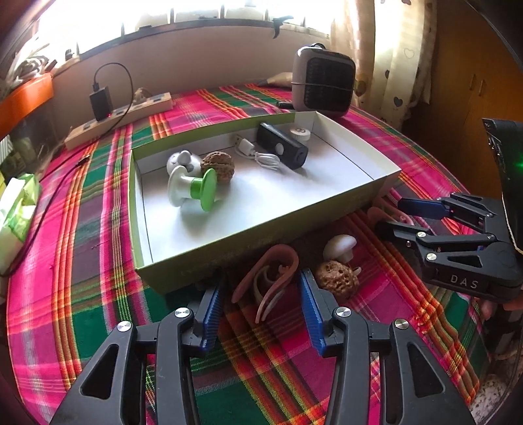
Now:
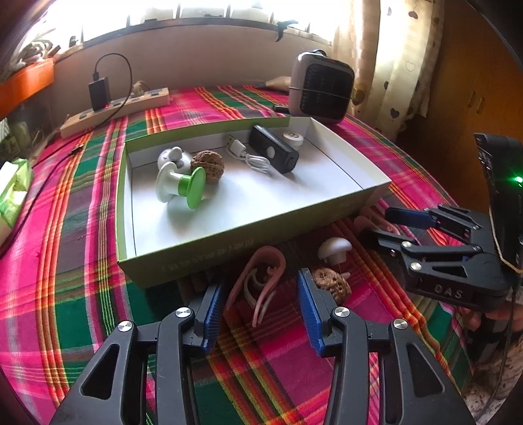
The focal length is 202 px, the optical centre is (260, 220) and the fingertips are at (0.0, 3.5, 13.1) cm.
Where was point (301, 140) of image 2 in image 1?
[309, 134]
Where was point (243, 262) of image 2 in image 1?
[253, 262]
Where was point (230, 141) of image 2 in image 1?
[238, 140]
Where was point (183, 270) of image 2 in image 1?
[202, 273]
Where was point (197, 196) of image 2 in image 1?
[210, 198]
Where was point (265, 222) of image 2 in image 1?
[280, 220]
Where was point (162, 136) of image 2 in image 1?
[169, 140]
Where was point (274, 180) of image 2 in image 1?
[285, 177]
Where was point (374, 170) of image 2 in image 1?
[383, 160]
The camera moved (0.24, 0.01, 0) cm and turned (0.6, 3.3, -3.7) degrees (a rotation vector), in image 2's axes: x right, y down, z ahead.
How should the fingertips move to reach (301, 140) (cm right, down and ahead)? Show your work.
In image 1: (309, 134)
Lens distortion: small
Corrected for the turn = (309, 134) rotated by (-0.6, -3.3, 3.7) degrees = (302, 140)
Shift in x = 302 - 301 = 1 px, too small to triangulate
Estimated depth ≈ 22.6 cm
Right of the camera ≈ 5.0 cm
Down from the camera ≈ -9.7 cm
Offset = (right, down, depth) - fingertips = (5.0, -9.7, 22.6) - (0.0, 3.5, 13.1) = (5.0, -13.2, 9.5) cm
Between the fingers? no
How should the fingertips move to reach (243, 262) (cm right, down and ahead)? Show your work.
In image 1: (253, 262)
Lens distortion: small
Corrected for the turn = (253, 262) rotated by (-0.6, -3.3, 3.7) degrees = (239, 263)
Shift in x = 239 - 243 = -4 px, too small to triangulate
Estimated depth ≈ 13.5 cm
Right of the camera = (x - centre x) · depth / focal length = (243 - 260) · 13.5 / 202 = -1.1 cm
Down from the camera = (y - centre y) · depth / focal length = (262 - 220) · 13.5 / 202 = 2.8 cm
Offset = (right, down, depth) - fingertips = (-1.1, 2.8, 13.5) - (0.0, 3.5, 13.1) = (-1.1, -0.7, 0.4) cm
Between the fingers? maybe
